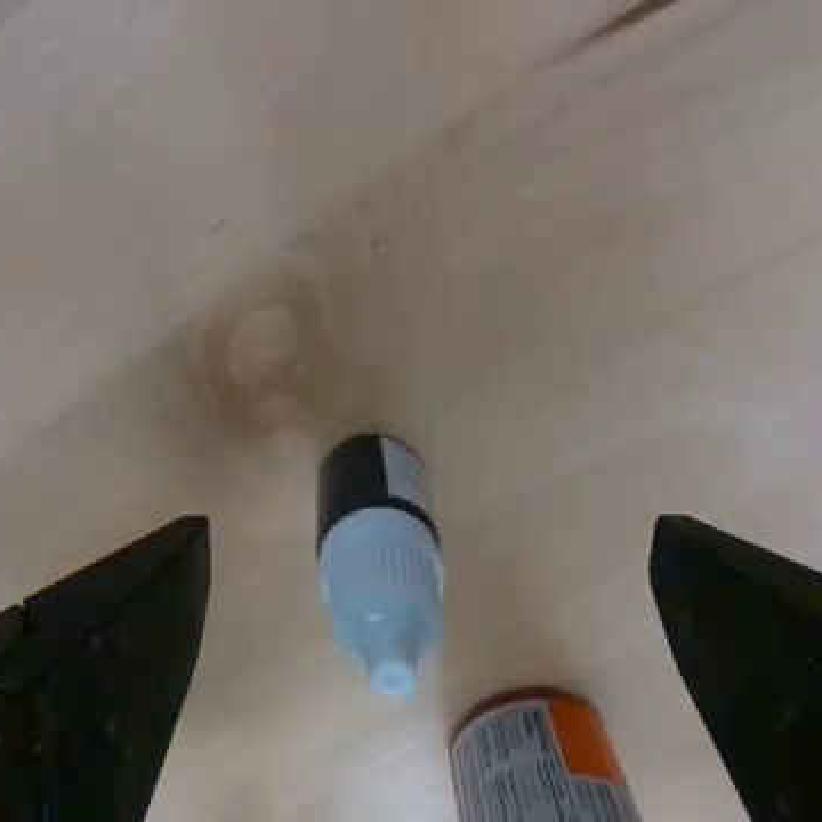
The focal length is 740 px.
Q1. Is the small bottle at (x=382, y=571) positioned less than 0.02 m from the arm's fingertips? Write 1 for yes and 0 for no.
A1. 1

